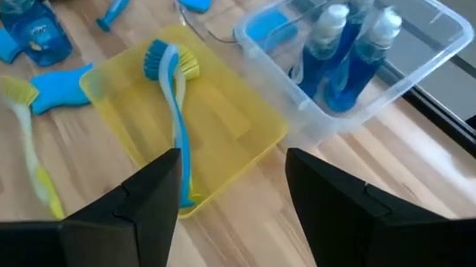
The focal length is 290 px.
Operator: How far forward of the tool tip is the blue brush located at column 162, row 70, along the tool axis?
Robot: 32.6 cm
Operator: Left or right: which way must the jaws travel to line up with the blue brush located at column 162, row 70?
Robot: left
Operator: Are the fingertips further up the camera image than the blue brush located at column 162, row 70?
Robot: no
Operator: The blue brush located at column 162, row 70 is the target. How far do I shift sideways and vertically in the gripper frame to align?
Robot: left: 8.5 cm, down: 4.0 cm
